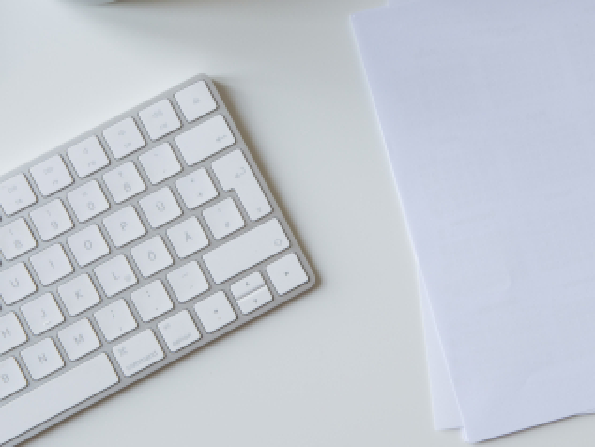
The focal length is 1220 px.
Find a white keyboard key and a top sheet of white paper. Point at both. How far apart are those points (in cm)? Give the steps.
White keyboard key: at (246, 250), depth ≈ 58.3 cm
Top sheet of white paper: at (558, 190), depth ≈ 60.1 cm
Difference across the image ≈ 15.4 cm
Depth difference = 60.1 - 58.3 = 1.8 cm
Distance = √(difference across the image² + depth difference²) = √(15.4² + 1.8²) = 15.5 cm
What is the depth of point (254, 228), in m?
0.585
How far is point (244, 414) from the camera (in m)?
0.586
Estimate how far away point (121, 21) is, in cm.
59.8
